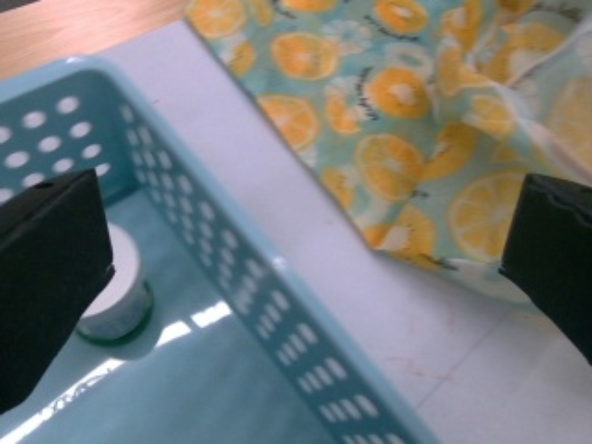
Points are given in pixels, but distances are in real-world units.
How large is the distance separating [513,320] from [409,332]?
6.3 centimetres

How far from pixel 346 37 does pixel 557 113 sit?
174 mm

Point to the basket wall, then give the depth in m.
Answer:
(258, 278), 0.151 m

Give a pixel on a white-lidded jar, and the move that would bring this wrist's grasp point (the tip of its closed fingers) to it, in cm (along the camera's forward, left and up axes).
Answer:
(117, 296), offset (4.0, 6.7, -3.3)

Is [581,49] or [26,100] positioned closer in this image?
[26,100]

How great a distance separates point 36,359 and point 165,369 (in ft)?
0.438

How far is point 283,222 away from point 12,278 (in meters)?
0.181

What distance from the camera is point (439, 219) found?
0.696 ft

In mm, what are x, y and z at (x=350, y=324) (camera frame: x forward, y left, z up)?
(214, -29, -55)

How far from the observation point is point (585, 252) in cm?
6.6

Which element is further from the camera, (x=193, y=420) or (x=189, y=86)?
(x=189, y=86)

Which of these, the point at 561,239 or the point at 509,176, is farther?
the point at 509,176

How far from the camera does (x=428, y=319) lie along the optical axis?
223 millimetres

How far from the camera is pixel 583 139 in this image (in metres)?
0.190

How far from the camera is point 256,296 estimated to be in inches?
6.44

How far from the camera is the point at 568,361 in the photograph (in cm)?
22.5

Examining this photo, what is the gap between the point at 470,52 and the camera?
0.816 feet

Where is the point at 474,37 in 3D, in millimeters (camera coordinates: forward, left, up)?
(260, -114, 117)

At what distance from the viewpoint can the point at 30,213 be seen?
6.4cm
